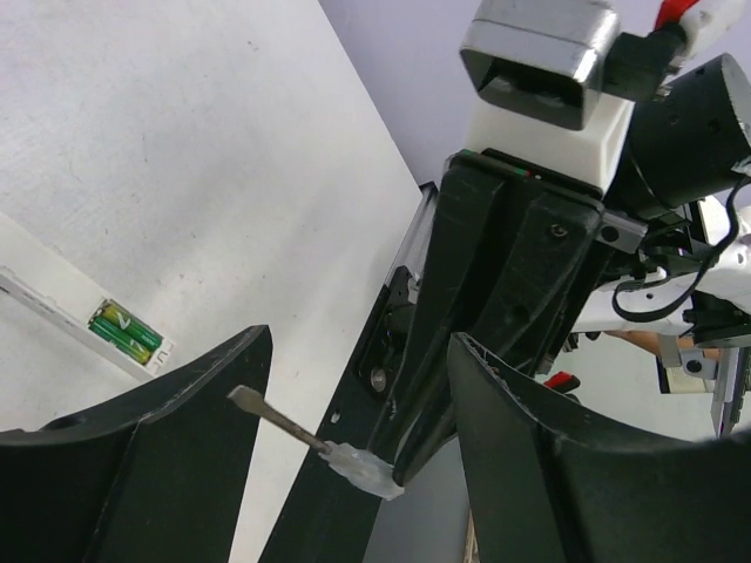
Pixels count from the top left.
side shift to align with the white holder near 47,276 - 0.189 meters to the left
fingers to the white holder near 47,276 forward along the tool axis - 0.092 meters
